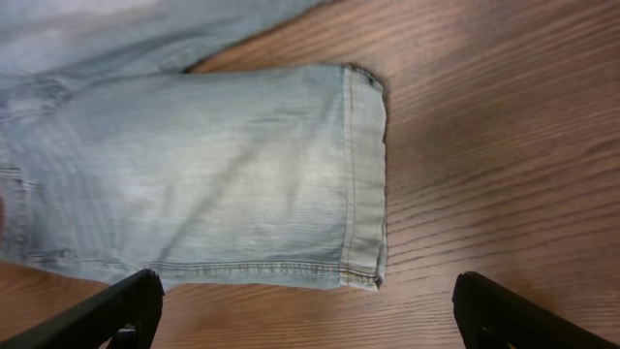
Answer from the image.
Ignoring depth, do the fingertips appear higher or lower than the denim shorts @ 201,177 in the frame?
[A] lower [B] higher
[A] lower

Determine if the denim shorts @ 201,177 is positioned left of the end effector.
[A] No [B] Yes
[B] Yes

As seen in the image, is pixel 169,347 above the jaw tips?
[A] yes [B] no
[B] no

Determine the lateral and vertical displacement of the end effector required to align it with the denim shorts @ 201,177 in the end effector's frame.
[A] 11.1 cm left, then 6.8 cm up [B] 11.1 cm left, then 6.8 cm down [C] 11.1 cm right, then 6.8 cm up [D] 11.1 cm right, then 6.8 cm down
[B] 11.1 cm left, then 6.8 cm down

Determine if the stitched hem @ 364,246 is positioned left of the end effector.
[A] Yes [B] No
[B] No

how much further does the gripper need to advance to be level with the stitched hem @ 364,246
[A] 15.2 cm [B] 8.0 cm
[A] 15.2 cm

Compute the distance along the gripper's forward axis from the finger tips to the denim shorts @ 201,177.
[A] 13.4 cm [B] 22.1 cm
[B] 22.1 cm

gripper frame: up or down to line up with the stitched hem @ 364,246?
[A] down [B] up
[A] down

